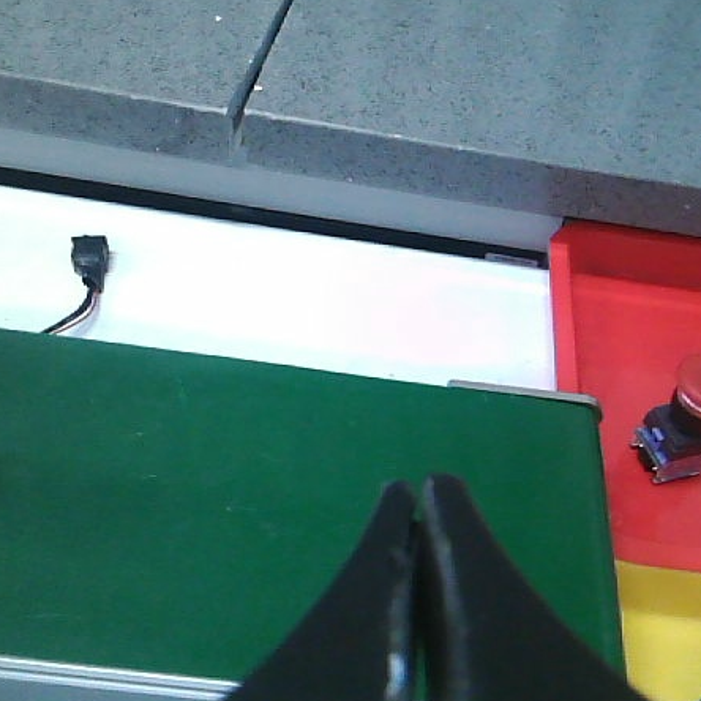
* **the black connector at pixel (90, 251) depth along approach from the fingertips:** 379 millimeters
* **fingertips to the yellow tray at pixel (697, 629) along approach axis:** 216 millimeters
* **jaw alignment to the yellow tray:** right 135 millimeters; down 206 millimeters
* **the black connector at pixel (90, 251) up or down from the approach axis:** down
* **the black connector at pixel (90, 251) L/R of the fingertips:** left
